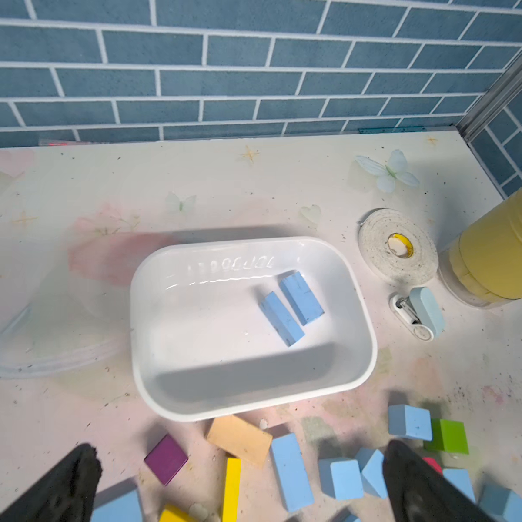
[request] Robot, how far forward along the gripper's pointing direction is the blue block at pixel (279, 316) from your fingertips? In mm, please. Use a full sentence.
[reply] Along the tool axis, the blue block at pixel (279, 316) sits beyond the tool tip by 225 mm.
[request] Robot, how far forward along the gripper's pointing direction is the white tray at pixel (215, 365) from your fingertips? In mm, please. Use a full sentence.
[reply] Along the tool axis, the white tray at pixel (215, 365) sits beyond the tool tip by 193 mm.
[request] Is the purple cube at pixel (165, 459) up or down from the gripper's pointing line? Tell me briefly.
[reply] Move down.
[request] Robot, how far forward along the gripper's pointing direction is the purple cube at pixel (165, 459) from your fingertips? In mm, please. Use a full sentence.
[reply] Along the tool axis, the purple cube at pixel (165, 459) sits beyond the tool tip by 106 mm.
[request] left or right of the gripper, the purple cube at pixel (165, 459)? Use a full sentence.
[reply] Aligning the TCP with the purple cube at pixel (165, 459) requires a shift to the left.
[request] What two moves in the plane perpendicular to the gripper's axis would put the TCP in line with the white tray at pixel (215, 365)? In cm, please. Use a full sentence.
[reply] It's 2.7 cm to the left and 14.3 cm down in the gripper's frame.
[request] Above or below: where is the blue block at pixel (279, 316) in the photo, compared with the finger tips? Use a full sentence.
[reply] In the photo, the blue block at pixel (279, 316) is above the finger tips.
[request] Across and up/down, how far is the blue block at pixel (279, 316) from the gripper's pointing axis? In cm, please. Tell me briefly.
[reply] Move 4.7 cm to the right and 10.4 cm down.
